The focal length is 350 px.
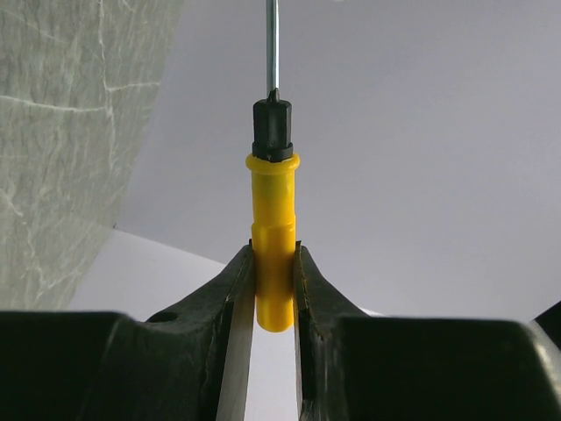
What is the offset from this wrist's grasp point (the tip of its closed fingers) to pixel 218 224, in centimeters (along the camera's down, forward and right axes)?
(2.0, 66.4, -15.7)

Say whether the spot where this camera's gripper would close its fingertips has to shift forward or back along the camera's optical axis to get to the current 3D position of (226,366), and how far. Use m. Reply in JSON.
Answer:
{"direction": "back", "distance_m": 0.080}

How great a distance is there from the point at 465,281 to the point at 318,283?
93.0cm

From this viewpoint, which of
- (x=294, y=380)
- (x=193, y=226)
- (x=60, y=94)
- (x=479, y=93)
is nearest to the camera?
(x=60, y=94)

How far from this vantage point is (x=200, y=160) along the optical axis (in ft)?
2.39

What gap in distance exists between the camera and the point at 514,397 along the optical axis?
3.0 centimetres

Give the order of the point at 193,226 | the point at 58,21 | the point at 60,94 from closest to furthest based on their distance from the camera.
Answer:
the point at 58,21
the point at 60,94
the point at 193,226

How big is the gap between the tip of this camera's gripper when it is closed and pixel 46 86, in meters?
0.19

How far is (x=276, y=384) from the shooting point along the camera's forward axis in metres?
0.67

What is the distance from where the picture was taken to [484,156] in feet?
2.33

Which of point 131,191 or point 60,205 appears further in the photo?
point 131,191

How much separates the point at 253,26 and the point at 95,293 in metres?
0.57

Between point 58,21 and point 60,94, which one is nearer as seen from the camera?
point 58,21

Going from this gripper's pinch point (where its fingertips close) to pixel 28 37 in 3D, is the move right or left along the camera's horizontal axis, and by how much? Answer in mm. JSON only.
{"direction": "left", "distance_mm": 129}

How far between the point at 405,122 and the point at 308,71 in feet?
0.71

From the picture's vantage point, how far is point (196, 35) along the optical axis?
1.990 feet

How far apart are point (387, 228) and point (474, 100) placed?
32.4 cm

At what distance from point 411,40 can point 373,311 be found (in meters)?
0.68

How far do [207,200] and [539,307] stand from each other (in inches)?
36.93

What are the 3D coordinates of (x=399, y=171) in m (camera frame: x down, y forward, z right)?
(-0.079, 0.736, 0.239)

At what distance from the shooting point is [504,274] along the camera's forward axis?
2.879 feet

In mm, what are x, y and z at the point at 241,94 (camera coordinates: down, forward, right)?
(-219, 661, -88)

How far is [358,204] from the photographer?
0.78 metres

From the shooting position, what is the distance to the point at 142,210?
78.7 centimetres

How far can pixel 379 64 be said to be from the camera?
0.63 meters

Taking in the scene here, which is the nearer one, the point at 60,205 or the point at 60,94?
the point at 60,94

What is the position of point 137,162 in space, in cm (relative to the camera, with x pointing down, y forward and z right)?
(-9.6, 71.9, -31.4)
